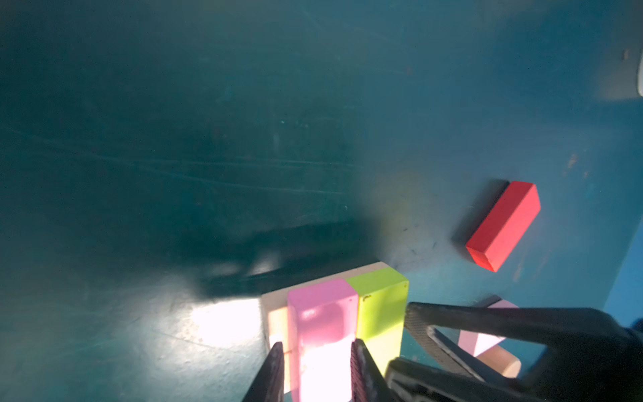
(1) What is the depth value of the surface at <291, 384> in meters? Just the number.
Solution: 0.107
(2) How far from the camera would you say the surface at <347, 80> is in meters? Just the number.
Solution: 0.101
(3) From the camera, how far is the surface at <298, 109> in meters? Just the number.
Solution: 0.096
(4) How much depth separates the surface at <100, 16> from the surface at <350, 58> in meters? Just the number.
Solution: 0.033
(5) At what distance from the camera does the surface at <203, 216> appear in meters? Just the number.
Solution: 0.092
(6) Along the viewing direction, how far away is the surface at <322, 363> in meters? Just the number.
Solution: 0.098
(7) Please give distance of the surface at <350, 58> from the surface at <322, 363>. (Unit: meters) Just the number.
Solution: 0.125
